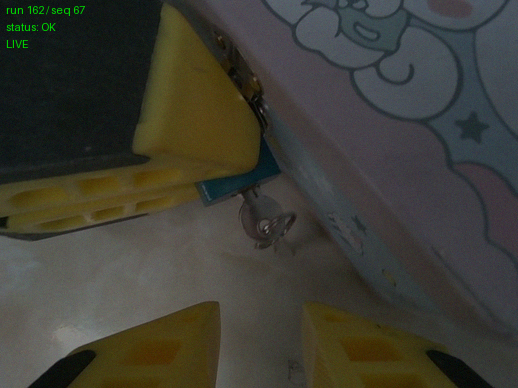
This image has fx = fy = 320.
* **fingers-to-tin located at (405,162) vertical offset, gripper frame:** up by 2.1 in
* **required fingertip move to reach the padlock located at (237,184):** left by 0.2 in, then up by 1.5 in, then forward by 0.4 in
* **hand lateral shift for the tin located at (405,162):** right by 1.0 in
